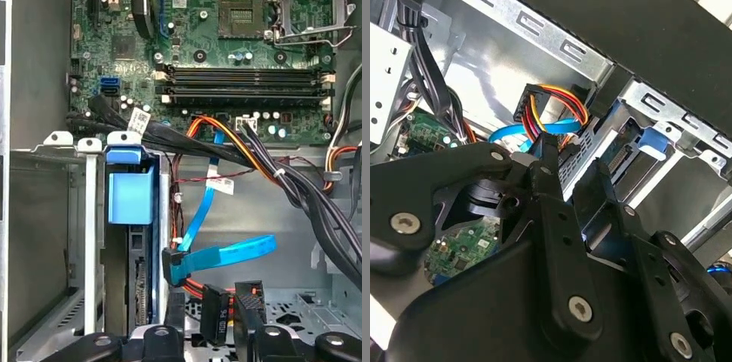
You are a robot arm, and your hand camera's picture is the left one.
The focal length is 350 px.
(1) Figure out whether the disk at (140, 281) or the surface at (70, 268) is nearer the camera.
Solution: That's the disk at (140, 281).
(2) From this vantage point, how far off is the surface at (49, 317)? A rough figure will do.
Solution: Looks like 254 mm.
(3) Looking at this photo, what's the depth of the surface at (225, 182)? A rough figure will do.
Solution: Estimated at 277 mm.
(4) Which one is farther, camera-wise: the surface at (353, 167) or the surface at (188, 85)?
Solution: That would be the surface at (188, 85).
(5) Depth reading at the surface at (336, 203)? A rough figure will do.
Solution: 280 mm or so.
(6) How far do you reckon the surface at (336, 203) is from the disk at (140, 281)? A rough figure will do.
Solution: The distance is about 180 mm.
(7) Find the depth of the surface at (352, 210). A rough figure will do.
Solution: About 245 mm.
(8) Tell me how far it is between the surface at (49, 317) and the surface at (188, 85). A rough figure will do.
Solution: I get 219 mm.
